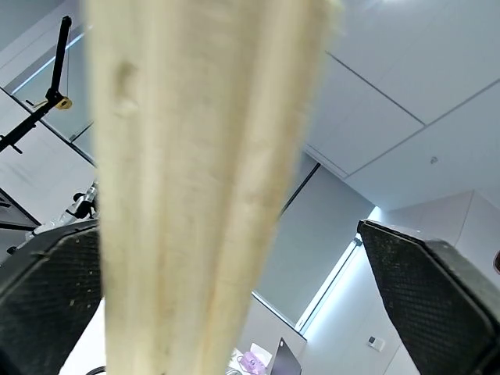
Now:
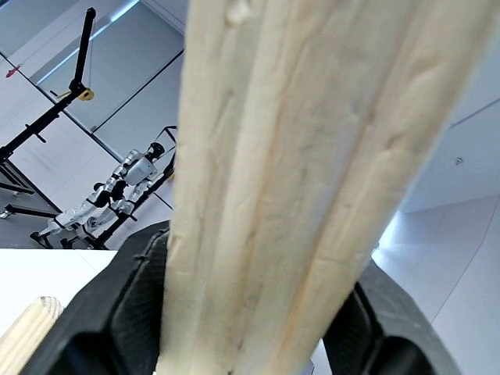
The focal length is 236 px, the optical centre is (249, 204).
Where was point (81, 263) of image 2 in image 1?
hidden
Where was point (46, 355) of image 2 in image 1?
out of view
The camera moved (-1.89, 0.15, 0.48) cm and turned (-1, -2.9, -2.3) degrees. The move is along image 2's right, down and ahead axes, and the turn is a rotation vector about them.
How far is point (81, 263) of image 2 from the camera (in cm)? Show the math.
In image 1: hidden, so can't triangulate
Depth by eye ≈ 74.1 cm
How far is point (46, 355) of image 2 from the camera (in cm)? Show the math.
In image 1: out of view, so can't triangulate
Depth by eye ≈ 4.3 cm
